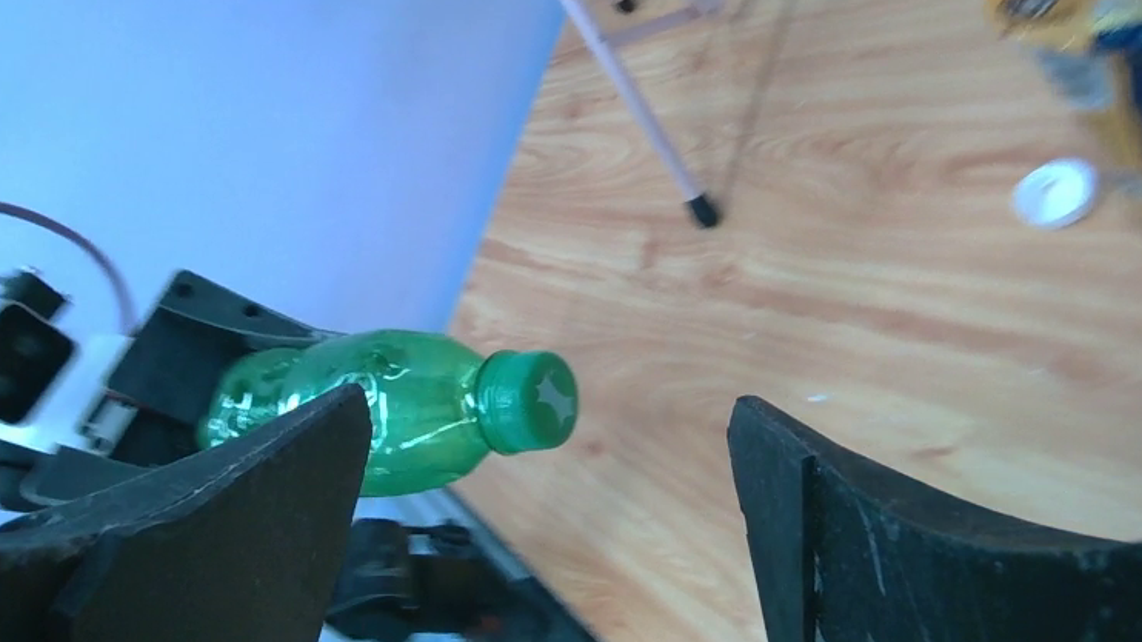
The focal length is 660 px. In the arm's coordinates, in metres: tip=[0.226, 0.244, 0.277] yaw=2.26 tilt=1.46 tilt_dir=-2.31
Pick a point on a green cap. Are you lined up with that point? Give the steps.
Green cap: pixel (528, 394)
Spot straight below the gripper: (1020, 542)
Gap right in the picture ~ -0.033 m
Gap up in the picture ~ 0.017 m
Picture right, in the arm's axes = (cos(yaw), sin(yaw)) = (cos(2.26), sin(2.26)) = (-0.636, 0.772)
Picture up, in the arm's axes = (-sin(yaw), cos(yaw)) = (-0.772, -0.636)
Move = gap right * picture right + gap up * picture up = -0.033 * (-0.636, 0.772) + 0.017 * (-0.772, -0.636) = (0.008, -0.036) m
Target = tip + move = (0.226, 0.244) + (0.008, -0.036) = (0.234, 0.208) m
Length of the move = sqrt(0.008**2 + (-0.036)**2) = 0.037 m
Lined up (within 0.02 m)? 0.037 >= 0.02, so no
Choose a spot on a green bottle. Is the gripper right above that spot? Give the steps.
Green bottle: pixel (464, 405)
Spot straight below the gripper: (1020, 542)
Gap right in the picture ~ -0.055 m
Gap up in the picture ~ 0.018 m
Picture right, in the arm's axes = (cos(yaw), sin(yaw)) = (cos(2.26), sin(2.26)) = (-0.636, 0.772)
Picture up, in the arm's axes = (-sin(yaw), cos(yaw)) = (-0.772, -0.636)
Move = gap right * picture right + gap up * picture up = -0.055 * (-0.636, 0.772) + 0.018 * (-0.772, -0.636) = (0.021, -0.054) m
Target = tip + move = (0.226, 0.244) + (0.021, -0.054) = (0.247, 0.190) m
Length of the move = sqrt(0.021**2 + (-0.054)**2) = 0.058 m
Lined up (within 0.02 m)? 0.058 >= 0.02, so no
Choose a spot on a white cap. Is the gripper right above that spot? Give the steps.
White cap: pixel (1058, 190)
Spot straight below the gripper: (1020, 542)
Gap right in the picture ~ 0.068 m
Gap up in the picture ~ 0.154 m
Picture right, in the arm's axes = (cos(yaw), sin(yaw)) = (cos(2.26), sin(2.26)) = (-0.636, 0.772)
Picture up, in the arm's axes = (-sin(yaw), cos(yaw)) = (-0.772, -0.636)
Move = gap right * picture right + gap up * picture up = 0.068 * (-0.636, 0.772) + 0.154 * (-0.772, -0.636) = (-0.162, -0.045) m
Target = tip + move = (0.226, 0.244) + (-0.162, -0.045) = (0.064, 0.199) m
Length of the move = sqrt((-0.162)**2 + (-0.045)**2) = 0.168 m
Lined up (within 0.02 m)? 0.168 >= 0.02, so no
